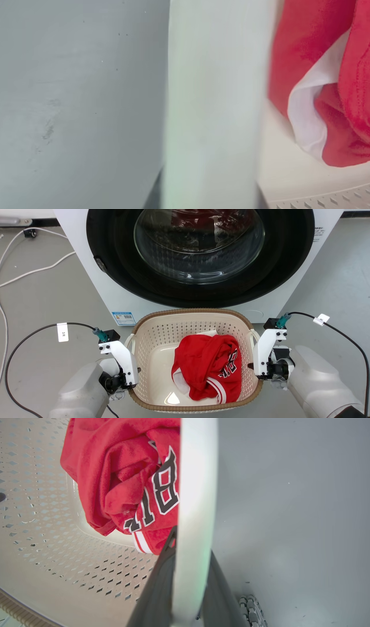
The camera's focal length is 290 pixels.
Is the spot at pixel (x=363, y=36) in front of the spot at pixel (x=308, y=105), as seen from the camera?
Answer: Yes
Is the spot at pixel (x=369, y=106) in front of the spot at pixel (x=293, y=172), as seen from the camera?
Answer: Yes
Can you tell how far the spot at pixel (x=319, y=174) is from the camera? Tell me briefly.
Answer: The camera is separated from the spot at pixel (x=319, y=174) by 23.0 centimeters.
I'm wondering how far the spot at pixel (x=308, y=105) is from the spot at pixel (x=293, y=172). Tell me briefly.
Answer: Going straight from the spot at pixel (x=293, y=172) to the spot at pixel (x=308, y=105) covers 6.0 centimeters.
